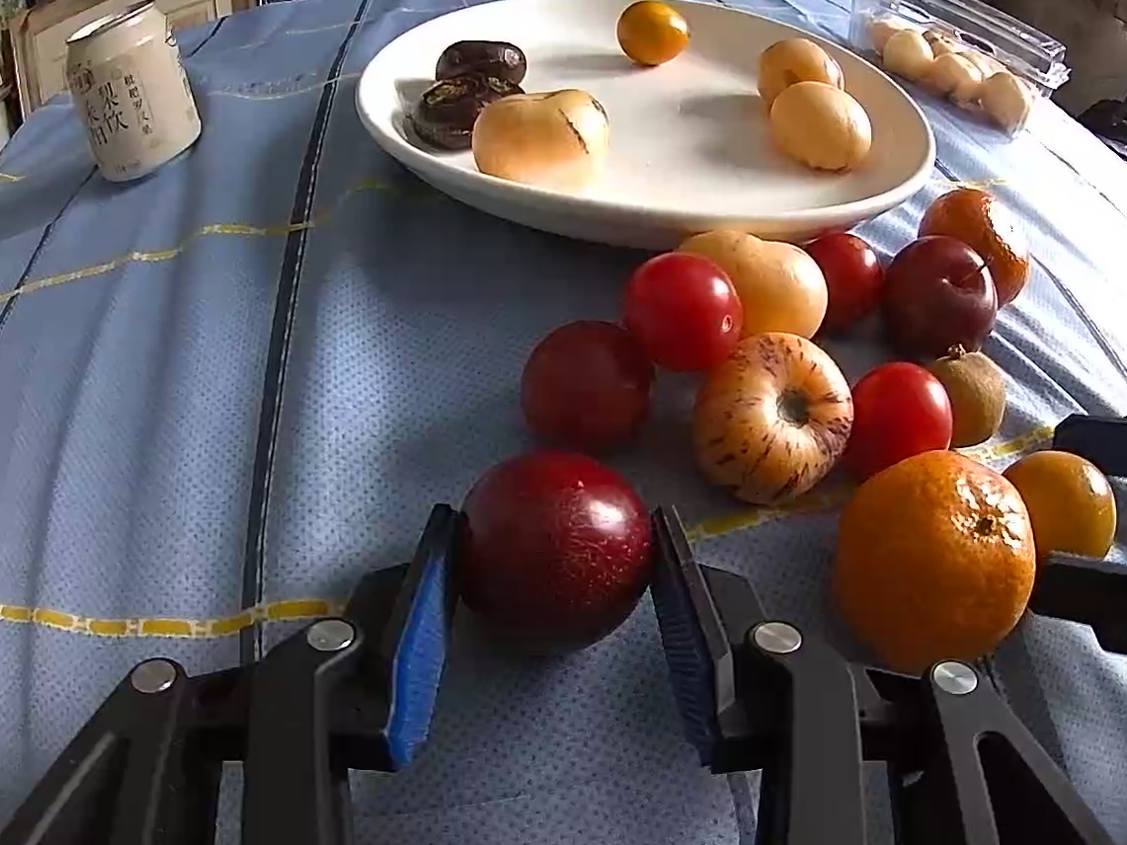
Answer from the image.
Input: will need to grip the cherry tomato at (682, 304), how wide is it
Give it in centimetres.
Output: 2.4 cm
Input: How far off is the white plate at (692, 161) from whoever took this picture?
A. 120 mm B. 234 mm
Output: B. 234 mm
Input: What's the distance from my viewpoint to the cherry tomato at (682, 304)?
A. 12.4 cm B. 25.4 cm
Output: A. 12.4 cm
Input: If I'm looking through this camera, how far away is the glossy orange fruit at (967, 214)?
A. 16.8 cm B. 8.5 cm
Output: A. 16.8 cm
